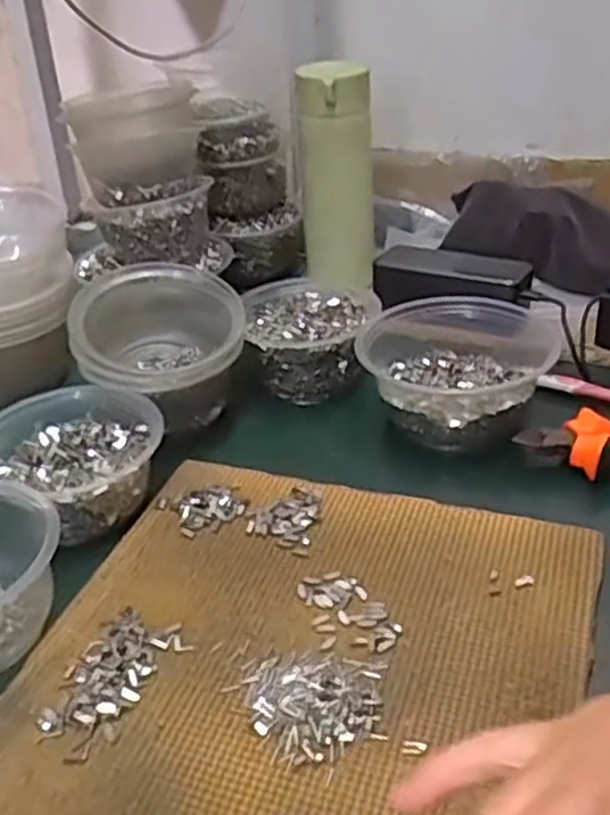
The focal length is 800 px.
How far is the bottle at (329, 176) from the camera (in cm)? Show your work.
Endpoints: (331, 60), (338, 288)
Actual size ≈ 21.5 cm
Size in the image = √((338 − 331)² + (288 − 60)²) = 228 px
Depth = focal length × actual size / size in the image = 800 × 21.5 / 228 = 75.4 cm
